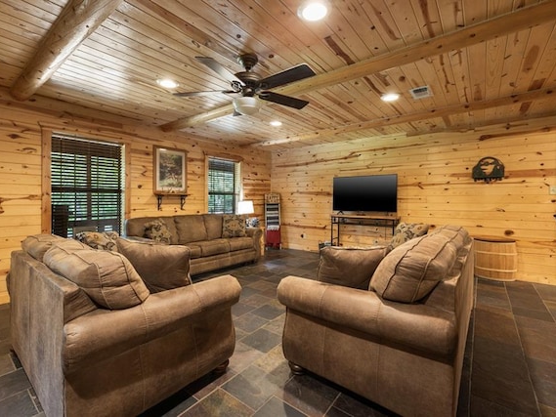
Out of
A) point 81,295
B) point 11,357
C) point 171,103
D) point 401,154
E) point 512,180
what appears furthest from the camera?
point 401,154

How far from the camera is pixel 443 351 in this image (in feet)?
4.23

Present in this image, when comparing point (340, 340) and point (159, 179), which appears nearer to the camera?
point (340, 340)

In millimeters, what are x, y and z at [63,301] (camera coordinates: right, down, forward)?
(-957, 413, 1205)

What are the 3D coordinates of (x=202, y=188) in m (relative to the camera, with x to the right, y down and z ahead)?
(-1.51, -0.39, 5.48)

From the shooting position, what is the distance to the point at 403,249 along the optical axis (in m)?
1.63

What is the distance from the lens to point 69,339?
3.74 feet

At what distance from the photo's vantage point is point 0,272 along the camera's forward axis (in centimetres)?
315

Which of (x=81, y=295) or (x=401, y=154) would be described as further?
(x=401, y=154)

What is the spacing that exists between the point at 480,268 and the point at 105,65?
5.42 metres

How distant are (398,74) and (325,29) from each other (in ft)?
3.71

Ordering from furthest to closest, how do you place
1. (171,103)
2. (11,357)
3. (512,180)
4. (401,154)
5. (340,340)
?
(401,154)
(512,180)
(171,103)
(11,357)
(340,340)

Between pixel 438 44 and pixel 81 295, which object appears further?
pixel 438 44

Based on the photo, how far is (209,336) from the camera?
1.74 meters

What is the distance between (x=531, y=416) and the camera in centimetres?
159

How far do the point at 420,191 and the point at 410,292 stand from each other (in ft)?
13.8

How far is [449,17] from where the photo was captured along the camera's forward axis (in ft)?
6.33

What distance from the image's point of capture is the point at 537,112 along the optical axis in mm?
4005

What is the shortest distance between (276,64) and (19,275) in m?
2.56

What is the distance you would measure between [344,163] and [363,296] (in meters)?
4.71

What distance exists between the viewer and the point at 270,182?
7.10 metres

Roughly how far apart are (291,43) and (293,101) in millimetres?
525

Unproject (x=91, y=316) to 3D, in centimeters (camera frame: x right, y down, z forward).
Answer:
(-86, 50, 125)
